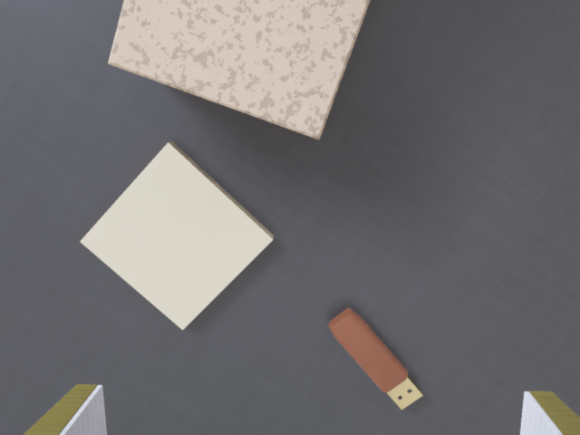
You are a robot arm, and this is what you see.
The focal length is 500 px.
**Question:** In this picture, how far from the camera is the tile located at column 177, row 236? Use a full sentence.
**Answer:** Seen from the camera, the tile located at column 177, row 236 lies at a depth of 8.2 inches.

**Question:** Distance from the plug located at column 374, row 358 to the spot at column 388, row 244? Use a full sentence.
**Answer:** A straight line from the spot at column 388, row 244 to the plug located at column 374, row 358 would be 2.0 inches long.

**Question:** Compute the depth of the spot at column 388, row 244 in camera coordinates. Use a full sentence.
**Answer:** The distance from the camera to the spot at column 388, row 244 comes out to 8.4 inches.

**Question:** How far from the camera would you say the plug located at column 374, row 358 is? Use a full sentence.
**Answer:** The estimated depth of the plug located at column 374, row 358 from the camera is 8.6 inches.

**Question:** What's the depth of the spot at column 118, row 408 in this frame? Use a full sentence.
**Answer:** The camera is separated from the spot at column 118, row 408 by 9.3 inches.

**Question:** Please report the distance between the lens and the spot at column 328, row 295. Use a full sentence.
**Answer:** The z-distance from the camera to the spot at column 328, row 295 is 8.6 inches.

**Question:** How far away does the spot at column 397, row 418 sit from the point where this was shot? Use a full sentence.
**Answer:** In camera coordinates, the spot at column 397, row 418 has a depth of 9.2 inches.

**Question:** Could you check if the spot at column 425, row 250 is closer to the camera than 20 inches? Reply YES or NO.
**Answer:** YES.

